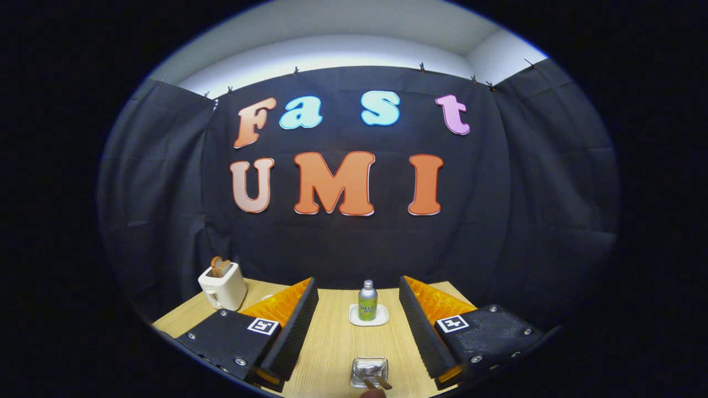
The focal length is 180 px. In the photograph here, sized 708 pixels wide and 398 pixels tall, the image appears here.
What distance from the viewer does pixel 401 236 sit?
77.7cm

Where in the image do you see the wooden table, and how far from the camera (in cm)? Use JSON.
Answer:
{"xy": [332, 336], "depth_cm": 40.5}

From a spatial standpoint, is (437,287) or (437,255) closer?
(437,287)

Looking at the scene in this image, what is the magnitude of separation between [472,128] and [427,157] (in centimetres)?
34.4

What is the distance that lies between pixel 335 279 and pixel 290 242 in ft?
0.992

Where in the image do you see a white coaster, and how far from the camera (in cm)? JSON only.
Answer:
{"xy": [368, 322], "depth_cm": 47.8}

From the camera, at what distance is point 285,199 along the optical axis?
0.773 metres

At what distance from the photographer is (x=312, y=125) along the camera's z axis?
731mm

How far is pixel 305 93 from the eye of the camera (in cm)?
72.5

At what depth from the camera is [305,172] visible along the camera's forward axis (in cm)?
74.8

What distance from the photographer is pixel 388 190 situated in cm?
75.0

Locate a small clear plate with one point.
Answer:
(369, 371)

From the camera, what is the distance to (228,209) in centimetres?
81.6

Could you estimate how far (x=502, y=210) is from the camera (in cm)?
74.7

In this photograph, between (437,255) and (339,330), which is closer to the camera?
(339,330)

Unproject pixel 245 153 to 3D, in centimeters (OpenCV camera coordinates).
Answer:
(-58.6, -31.4, 76.8)

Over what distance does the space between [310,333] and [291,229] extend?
53.0 centimetres

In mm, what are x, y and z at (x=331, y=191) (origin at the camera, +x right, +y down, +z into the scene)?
(-114, -71, 753)

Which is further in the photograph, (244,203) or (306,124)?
(244,203)

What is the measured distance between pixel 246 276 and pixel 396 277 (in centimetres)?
87.0
